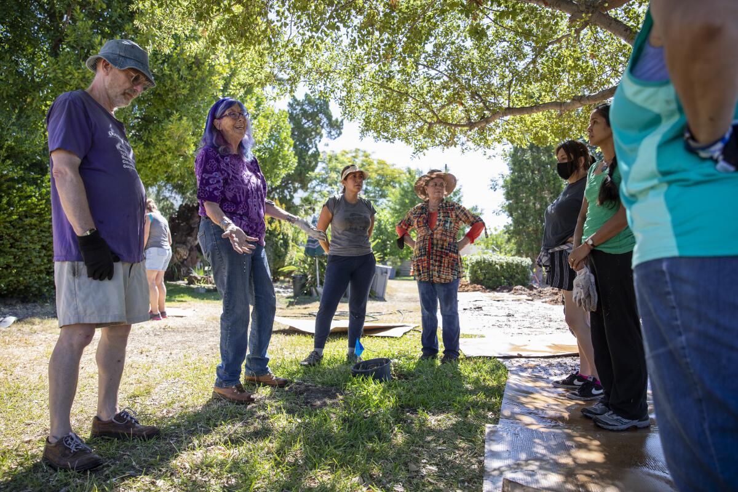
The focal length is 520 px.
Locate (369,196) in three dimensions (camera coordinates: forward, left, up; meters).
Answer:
(46.41, -0.03, 4.43)

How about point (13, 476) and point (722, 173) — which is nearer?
point (722, 173)

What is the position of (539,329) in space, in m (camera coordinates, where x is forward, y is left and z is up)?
(7.87, -2.58, -1.26)

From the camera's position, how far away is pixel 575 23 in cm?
545

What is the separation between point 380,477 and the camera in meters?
2.50

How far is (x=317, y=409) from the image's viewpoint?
344 centimetres

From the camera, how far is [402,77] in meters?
8.56

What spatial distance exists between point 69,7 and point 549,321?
10.7 metres

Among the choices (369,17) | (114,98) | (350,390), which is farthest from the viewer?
(369,17)

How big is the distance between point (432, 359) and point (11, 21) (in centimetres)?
1000

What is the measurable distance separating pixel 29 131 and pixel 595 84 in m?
9.48

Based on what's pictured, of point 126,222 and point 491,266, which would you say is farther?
point 491,266

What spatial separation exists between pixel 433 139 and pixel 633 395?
7.22 m

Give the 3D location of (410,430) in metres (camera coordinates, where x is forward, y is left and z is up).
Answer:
(3.10, -0.25, -1.10)

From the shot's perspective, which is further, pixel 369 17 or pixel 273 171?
pixel 273 171

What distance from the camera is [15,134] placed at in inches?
343

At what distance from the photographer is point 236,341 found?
3598 mm

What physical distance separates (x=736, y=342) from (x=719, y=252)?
0.19 metres

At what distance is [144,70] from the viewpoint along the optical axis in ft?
9.36

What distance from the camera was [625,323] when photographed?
9.66 ft

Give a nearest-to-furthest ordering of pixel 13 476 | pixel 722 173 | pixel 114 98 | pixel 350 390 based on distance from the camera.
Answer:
pixel 722 173
pixel 13 476
pixel 114 98
pixel 350 390

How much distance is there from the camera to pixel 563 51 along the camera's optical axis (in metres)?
7.83

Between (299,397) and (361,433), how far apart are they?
812mm
